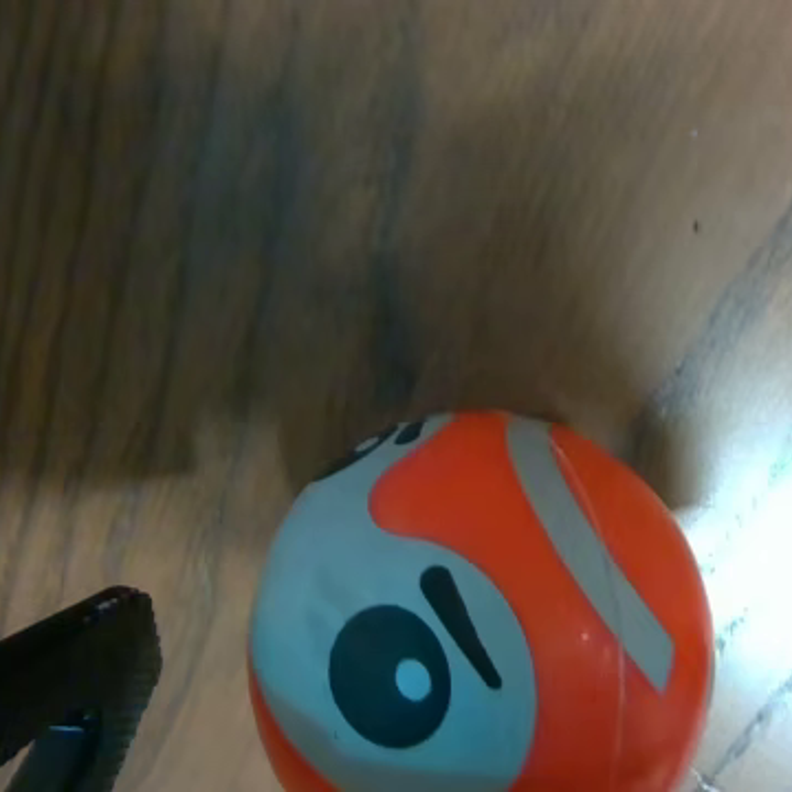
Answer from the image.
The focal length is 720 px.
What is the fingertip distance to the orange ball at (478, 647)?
29 mm
